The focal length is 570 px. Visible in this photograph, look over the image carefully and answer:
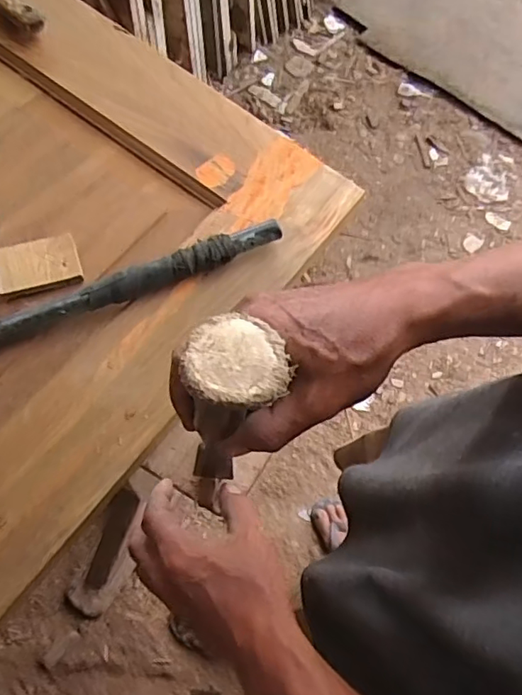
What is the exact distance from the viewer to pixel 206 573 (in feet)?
1.242

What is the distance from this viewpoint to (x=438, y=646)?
11.93 inches

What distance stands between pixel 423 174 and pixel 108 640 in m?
1.482

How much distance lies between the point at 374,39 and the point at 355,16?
15.7cm

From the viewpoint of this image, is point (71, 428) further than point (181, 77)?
No

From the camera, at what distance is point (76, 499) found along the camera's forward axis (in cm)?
48.6

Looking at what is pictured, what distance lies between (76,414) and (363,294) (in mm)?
306

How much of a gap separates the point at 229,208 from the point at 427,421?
29.8cm

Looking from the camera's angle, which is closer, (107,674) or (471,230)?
(107,674)

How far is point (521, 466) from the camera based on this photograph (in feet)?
0.945

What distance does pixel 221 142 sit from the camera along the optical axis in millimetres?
648

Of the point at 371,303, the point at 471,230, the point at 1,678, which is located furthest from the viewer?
the point at 471,230

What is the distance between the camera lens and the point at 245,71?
1821 mm

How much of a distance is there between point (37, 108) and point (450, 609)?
645 millimetres

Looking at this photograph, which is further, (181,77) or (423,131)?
(423,131)

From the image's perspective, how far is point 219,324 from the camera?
0.268 metres

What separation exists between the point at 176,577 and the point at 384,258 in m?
1.296

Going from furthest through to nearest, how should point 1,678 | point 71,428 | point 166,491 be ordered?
point 1,678
point 71,428
point 166,491

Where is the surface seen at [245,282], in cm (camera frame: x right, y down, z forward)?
(-1.5, -6.6, 58.3)

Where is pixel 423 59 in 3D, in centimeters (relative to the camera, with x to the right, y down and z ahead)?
(53.8, -95.0, 188.6)

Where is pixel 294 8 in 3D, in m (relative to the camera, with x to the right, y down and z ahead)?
(0.111, -1.102, 1.877)

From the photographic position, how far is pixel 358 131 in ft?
5.867

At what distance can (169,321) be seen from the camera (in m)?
0.562
